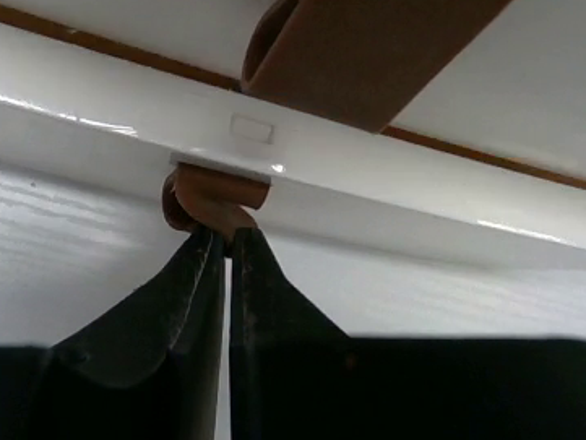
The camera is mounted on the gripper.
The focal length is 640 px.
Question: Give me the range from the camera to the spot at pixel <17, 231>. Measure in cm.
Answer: 17.3 cm

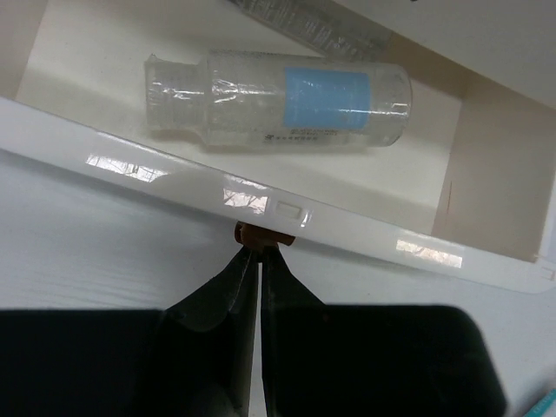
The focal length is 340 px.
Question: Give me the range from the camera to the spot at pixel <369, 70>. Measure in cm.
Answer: 15.7 cm

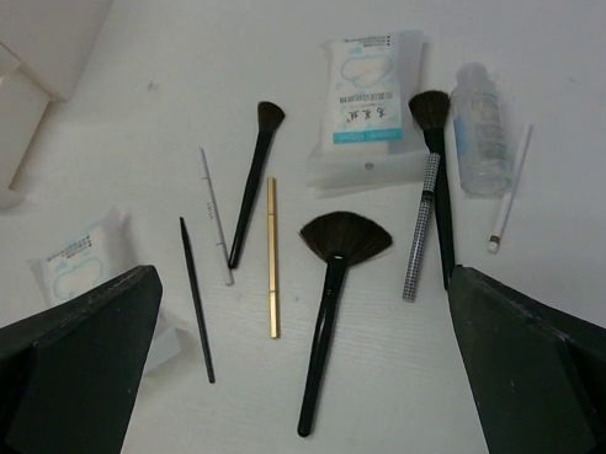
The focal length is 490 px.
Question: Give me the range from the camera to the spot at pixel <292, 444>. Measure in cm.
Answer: 38.4 cm

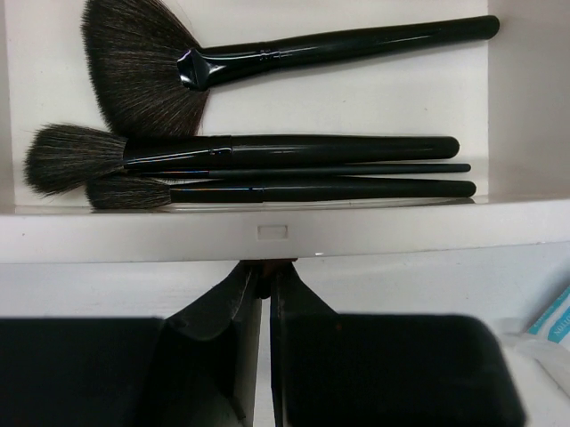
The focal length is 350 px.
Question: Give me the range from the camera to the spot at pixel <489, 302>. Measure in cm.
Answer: 25.9 cm

